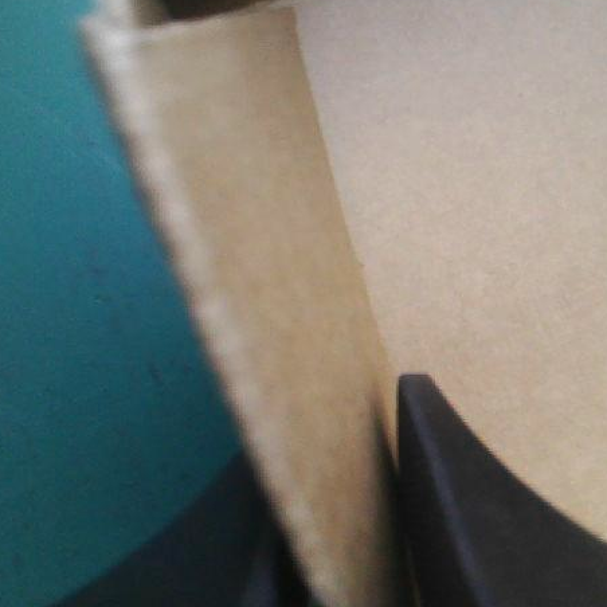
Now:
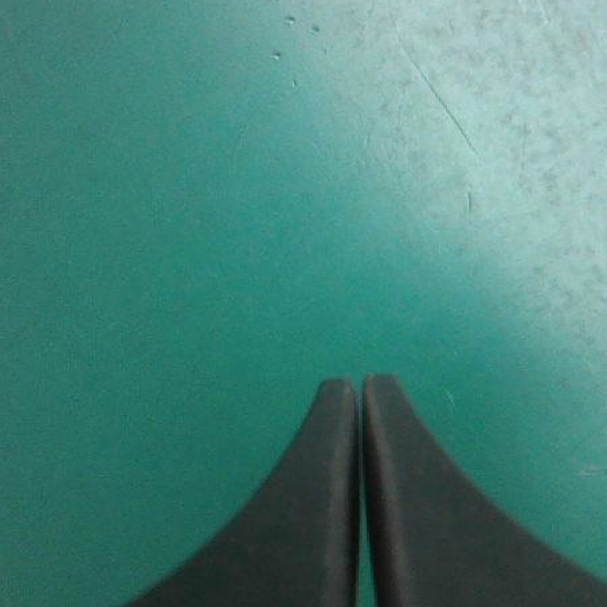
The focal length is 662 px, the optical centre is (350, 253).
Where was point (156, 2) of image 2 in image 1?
out of view
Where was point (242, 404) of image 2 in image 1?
out of view
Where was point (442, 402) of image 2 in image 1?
out of view
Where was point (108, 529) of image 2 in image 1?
out of view
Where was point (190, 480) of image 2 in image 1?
out of view
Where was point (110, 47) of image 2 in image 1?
out of view
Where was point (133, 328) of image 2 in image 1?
out of view
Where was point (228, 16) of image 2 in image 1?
out of view
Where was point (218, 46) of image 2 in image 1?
out of view
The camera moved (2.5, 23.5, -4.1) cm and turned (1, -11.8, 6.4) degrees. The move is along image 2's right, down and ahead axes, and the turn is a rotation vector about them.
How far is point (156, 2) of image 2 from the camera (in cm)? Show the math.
Match in image 1: out of view, so can't triangulate
Estimated depth ≈ 25.5 cm
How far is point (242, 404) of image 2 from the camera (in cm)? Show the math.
Match in image 1: out of view, so can't triangulate
Estimated depth ≈ 24.5 cm
